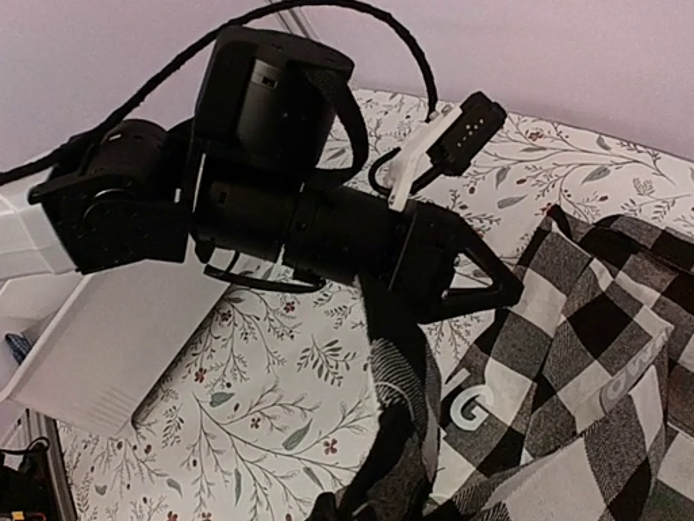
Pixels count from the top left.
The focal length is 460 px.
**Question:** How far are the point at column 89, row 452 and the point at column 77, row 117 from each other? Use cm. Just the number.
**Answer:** 45.2

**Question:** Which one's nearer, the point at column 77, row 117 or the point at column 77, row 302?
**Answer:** point at column 77, row 302

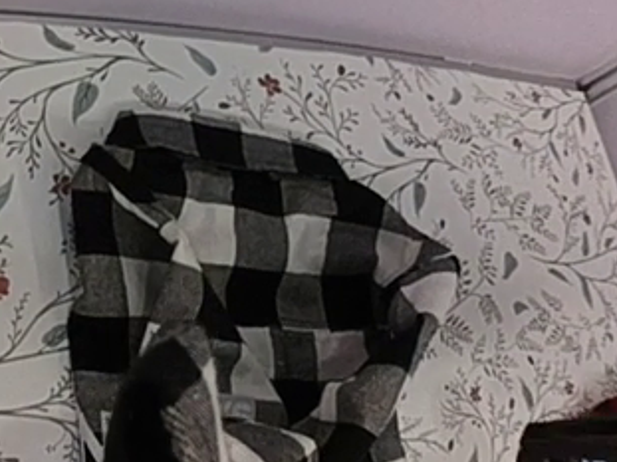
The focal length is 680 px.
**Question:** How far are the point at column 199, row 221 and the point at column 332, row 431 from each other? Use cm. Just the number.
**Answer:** 14.8

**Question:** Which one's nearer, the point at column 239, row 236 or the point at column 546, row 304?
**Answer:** point at column 239, row 236

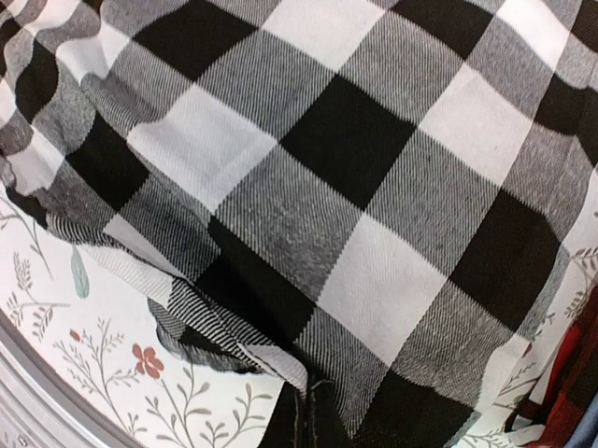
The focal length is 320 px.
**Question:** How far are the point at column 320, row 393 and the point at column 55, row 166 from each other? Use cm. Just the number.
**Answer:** 14.8

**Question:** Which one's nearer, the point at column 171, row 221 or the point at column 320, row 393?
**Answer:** point at column 320, row 393

